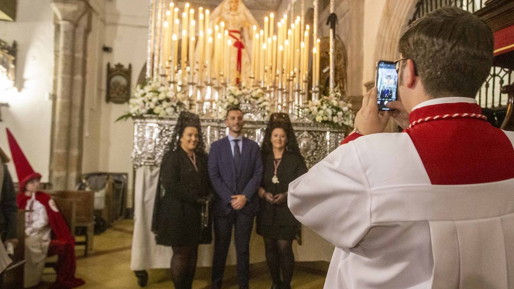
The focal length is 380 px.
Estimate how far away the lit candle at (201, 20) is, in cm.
461.3
